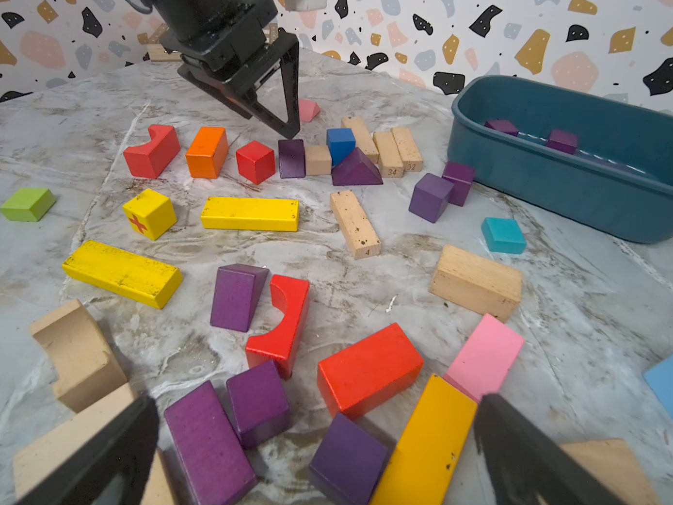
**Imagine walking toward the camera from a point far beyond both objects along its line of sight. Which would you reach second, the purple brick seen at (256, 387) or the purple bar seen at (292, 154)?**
the purple brick

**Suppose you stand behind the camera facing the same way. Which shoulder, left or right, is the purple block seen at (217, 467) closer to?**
left

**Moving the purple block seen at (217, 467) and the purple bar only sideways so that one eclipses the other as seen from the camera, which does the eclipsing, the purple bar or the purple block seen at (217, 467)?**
the purple block

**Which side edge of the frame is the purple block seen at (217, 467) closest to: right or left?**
left

